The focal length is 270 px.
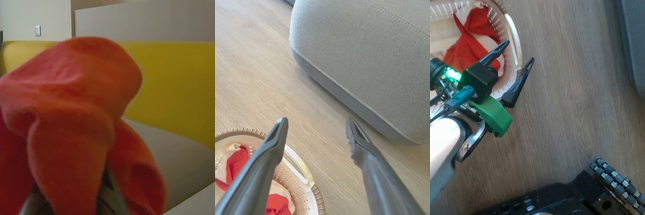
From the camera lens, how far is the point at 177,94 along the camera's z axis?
0.995 m

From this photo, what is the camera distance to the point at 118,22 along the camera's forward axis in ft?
4.494

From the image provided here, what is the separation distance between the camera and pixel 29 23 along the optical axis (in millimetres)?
2247

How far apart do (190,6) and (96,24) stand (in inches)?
22.31

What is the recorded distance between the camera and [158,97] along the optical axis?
1059 millimetres

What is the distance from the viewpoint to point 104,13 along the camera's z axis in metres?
1.433

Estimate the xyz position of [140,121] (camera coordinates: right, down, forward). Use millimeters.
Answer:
(131, 56, 1135)

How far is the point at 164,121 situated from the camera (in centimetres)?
104.6

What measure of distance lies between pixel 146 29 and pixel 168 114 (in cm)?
44.4

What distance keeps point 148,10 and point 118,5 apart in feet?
0.623

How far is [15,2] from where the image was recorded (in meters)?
2.336

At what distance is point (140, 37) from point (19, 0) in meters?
1.469

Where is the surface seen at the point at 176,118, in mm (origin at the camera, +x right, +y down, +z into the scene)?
(242, 41, 1007)

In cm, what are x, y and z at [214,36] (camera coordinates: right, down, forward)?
(39.0, -26.1, 104.7)

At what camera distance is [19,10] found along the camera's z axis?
232.2cm

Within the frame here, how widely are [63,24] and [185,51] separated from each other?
1.187 metres

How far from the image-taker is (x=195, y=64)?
36.88 inches
